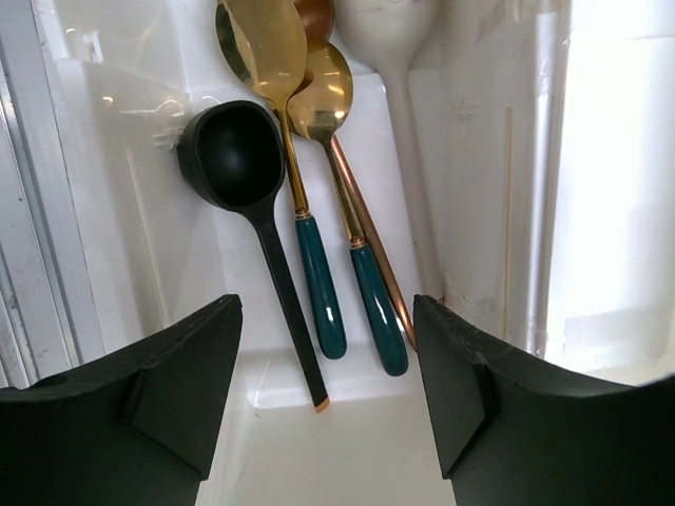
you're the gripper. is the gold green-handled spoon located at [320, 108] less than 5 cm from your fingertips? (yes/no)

No.

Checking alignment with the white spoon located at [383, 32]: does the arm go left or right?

Right.

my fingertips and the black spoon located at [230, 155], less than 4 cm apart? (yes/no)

No.

